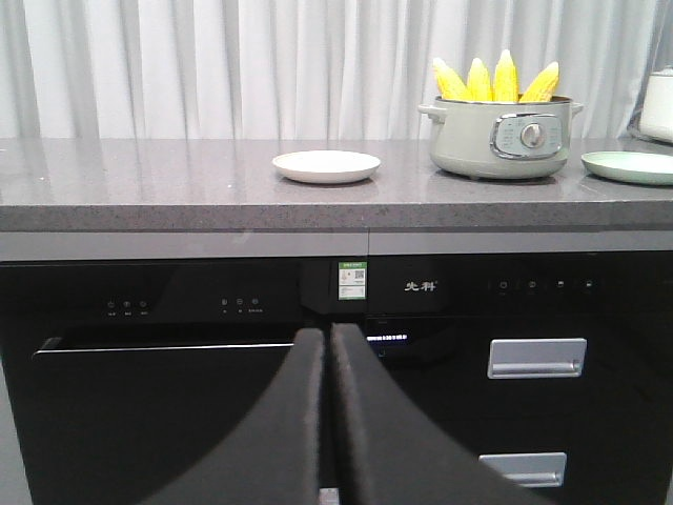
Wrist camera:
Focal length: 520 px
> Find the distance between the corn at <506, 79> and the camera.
about 1.008 m
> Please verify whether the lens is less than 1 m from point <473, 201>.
yes
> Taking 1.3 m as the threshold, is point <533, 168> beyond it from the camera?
no
